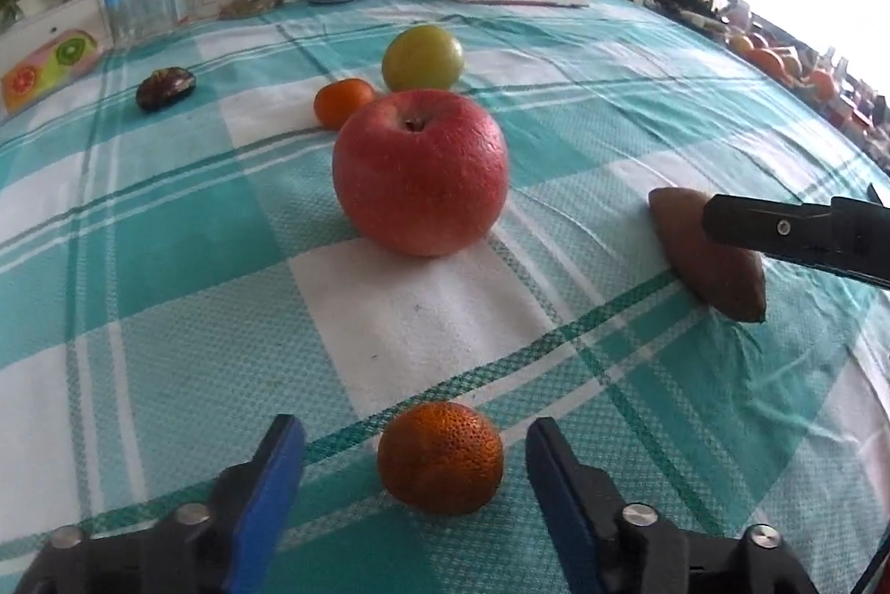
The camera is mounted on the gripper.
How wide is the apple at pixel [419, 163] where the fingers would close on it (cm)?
6.2

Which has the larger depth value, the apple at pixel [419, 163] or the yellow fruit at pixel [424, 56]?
yellow fruit

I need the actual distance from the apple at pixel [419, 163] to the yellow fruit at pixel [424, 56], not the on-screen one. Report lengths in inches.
5.6

